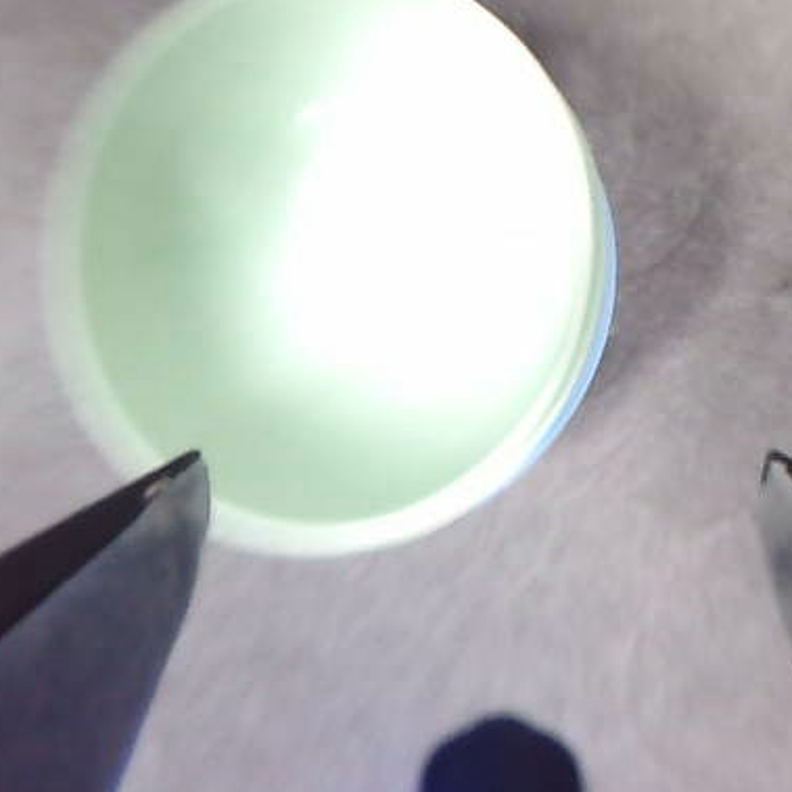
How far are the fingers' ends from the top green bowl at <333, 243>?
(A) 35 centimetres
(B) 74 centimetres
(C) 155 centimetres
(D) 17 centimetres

D

